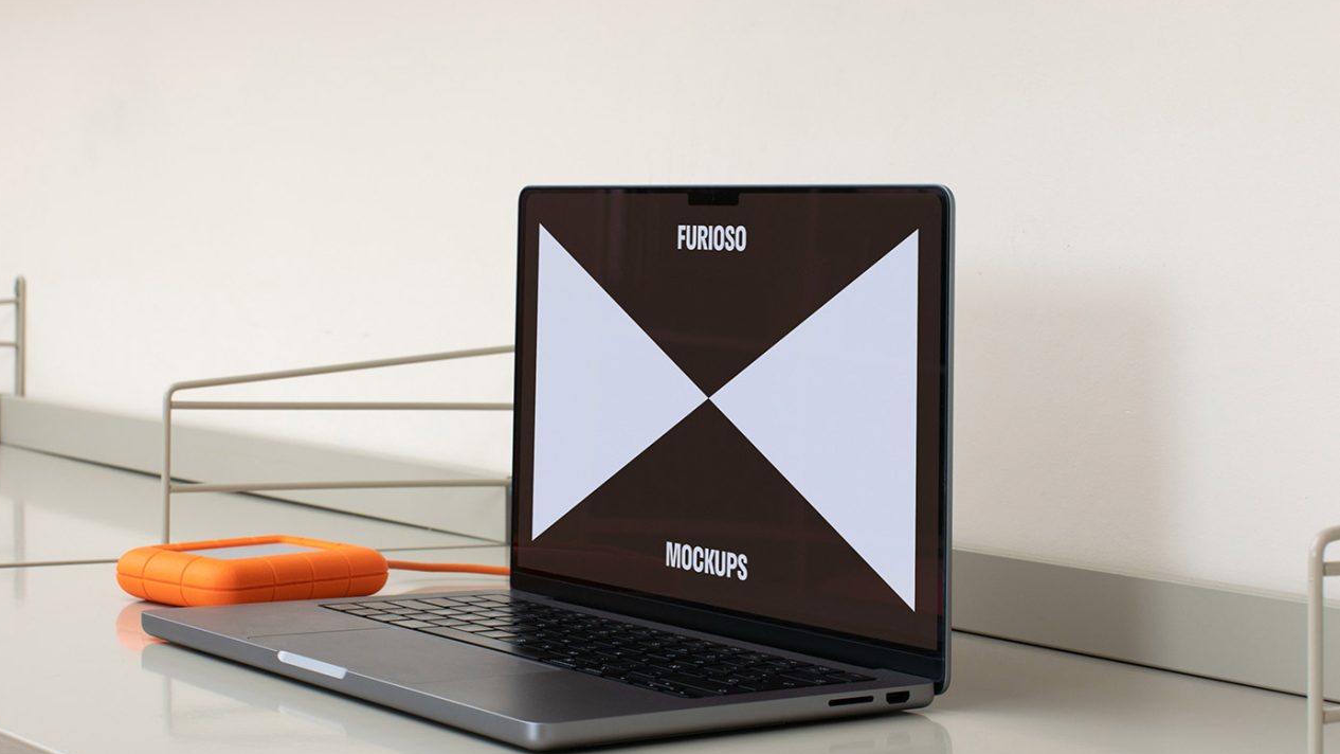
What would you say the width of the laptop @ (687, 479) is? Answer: about 1.1 ft
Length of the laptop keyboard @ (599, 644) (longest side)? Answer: about 0.8 ft
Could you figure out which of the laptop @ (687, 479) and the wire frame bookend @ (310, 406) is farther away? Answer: the wire frame bookend
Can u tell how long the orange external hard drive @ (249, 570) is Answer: about 0.4 ft
